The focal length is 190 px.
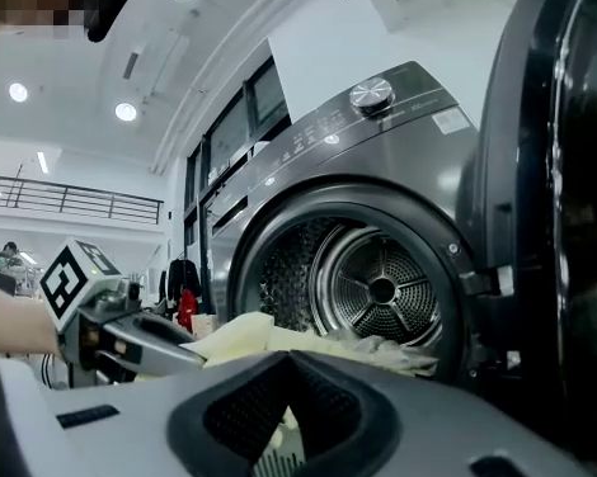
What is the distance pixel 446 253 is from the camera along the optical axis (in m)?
0.185

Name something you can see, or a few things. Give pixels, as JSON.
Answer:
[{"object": "cloth", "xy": [250, 335]}]

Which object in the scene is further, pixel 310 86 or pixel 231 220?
pixel 310 86

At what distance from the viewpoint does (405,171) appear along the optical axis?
0.214 metres

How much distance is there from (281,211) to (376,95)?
0.790ft

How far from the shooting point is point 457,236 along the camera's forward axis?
0.178 m

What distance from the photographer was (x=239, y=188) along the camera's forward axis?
1.398 ft

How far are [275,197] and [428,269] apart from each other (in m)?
0.261

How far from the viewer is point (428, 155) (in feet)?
0.655

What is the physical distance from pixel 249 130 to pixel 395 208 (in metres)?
3.221

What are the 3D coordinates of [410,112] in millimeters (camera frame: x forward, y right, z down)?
(217, 151, -172)

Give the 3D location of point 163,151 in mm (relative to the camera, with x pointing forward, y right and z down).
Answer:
(4464, -3734, -2527)

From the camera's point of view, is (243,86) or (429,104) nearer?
(429,104)

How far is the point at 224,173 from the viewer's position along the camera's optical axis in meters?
2.900

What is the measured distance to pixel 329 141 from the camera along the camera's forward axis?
0.934 ft

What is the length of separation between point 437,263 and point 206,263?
139.30 inches

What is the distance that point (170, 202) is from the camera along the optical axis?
417.4 cm

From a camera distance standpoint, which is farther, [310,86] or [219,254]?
[310,86]
